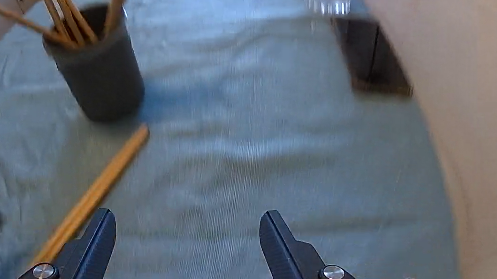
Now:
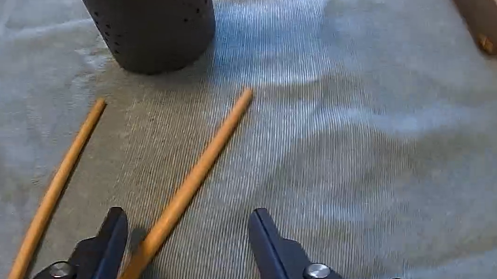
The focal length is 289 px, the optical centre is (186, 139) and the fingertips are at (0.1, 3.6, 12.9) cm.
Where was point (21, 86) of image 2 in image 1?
[22, 124]
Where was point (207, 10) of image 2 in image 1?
[135, 85]
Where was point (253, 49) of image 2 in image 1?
[164, 107]
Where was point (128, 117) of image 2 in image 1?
[87, 148]
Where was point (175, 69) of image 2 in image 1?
[116, 120]
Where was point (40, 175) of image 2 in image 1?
[35, 181]
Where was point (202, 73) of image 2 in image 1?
[131, 123]
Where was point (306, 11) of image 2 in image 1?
[207, 79]
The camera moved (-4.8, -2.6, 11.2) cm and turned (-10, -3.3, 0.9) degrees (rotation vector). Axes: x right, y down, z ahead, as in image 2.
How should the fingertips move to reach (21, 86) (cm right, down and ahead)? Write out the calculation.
Same point in image 1: (22, 124)
Lens distortion: too large to triangulate
Depth ≈ 20.5 cm
Right of the camera ≈ -13.5 cm
Down from the camera ≈ -4.4 cm
Offset = (right, down, depth) - fingertips = (-13.5, -4.4, 20.5) - (0.1, 3.6, 12.9) = (-13.6, -8.0, 7.6) cm
Between the fingers? no
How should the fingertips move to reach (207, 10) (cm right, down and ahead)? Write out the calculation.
Same point in image 1: (135, 85)
Lens distortion: too large to triangulate
Depth ≈ 15.8 cm
Right of the camera ≈ 1.2 cm
Down from the camera ≈ -7.7 cm
Offset = (right, down, depth) - fingertips = (1.2, -7.7, 15.8) - (0.1, 3.6, 12.9) = (1.1, -11.3, 2.9) cm
Between the fingers? no
